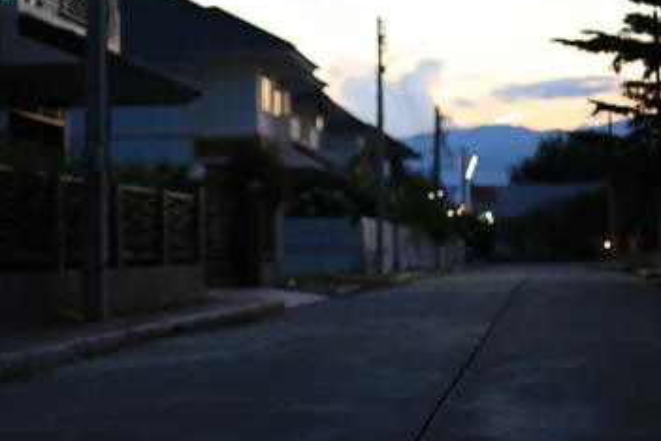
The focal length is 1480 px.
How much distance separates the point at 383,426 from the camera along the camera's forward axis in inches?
415

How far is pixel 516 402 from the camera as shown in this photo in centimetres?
1203

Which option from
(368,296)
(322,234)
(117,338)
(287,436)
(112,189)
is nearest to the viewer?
(287,436)

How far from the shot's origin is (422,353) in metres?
17.1

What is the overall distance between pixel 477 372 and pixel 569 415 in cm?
351

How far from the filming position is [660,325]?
2270 centimetres

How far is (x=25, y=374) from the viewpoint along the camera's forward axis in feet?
49.8

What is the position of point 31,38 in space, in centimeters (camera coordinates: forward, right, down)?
(2613, -533, -324)

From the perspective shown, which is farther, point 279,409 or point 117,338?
point 117,338

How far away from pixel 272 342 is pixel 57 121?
51.2ft

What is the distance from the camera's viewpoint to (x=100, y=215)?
803 inches

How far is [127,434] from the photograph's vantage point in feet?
34.0

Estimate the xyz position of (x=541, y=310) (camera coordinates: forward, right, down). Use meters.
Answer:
(27.78, 3.92, 1.66)

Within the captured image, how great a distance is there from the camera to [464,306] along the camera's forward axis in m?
29.5

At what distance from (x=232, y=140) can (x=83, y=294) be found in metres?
33.1

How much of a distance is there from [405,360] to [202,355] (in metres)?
2.72

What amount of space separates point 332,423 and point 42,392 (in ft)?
12.0

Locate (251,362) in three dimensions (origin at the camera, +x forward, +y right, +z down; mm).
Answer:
(16201, -866, 1556)

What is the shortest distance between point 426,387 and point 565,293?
2428 cm

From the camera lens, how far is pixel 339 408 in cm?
1172

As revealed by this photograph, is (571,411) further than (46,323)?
No

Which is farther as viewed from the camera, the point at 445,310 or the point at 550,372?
the point at 445,310

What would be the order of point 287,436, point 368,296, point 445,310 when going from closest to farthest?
point 287,436
point 445,310
point 368,296
